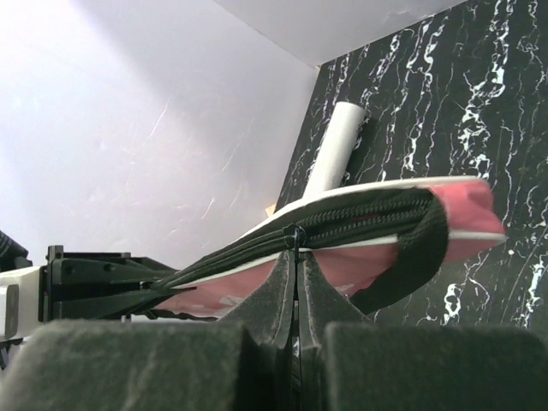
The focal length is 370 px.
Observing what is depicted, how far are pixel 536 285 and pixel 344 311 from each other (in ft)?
1.401

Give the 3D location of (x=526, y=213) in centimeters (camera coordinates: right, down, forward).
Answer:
(31.1, 1.0, 43.2)

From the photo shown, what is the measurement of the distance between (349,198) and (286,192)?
2.571 ft

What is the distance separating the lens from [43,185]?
2.503ft

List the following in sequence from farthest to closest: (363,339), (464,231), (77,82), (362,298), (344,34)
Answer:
(344,34) > (77,82) > (362,298) > (464,231) > (363,339)

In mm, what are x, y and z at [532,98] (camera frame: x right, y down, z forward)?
(350, -146, 474)

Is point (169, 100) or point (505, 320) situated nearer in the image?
point (505, 320)

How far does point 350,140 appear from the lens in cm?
74.3

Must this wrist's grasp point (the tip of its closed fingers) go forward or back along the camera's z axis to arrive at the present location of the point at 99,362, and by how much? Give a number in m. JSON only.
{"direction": "back", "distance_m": 0.116}

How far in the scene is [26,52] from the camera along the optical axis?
0.738 m

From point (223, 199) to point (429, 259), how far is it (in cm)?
82.5

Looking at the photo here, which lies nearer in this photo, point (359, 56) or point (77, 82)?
point (77, 82)

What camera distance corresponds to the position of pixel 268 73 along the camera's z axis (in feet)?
3.257

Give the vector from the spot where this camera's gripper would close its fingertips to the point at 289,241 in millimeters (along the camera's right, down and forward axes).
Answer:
(-3, -6, 5)

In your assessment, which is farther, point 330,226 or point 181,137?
point 181,137

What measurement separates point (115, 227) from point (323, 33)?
0.657 metres

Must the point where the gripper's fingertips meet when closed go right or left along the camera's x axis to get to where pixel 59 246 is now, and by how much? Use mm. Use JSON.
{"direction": "left", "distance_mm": 207}

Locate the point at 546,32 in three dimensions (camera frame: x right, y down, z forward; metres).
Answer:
(0.383, -0.243, 0.489)

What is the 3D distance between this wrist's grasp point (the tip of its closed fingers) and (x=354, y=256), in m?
0.025

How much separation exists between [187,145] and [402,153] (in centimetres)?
50.6

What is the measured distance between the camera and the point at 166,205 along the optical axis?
2.897ft

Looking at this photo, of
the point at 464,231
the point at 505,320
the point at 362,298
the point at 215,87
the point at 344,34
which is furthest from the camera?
the point at 215,87

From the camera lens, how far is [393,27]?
775mm

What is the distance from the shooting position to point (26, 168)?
748mm

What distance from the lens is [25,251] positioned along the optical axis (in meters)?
0.394

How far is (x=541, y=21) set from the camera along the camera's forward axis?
1.643ft

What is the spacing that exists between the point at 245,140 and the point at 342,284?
32.69 inches
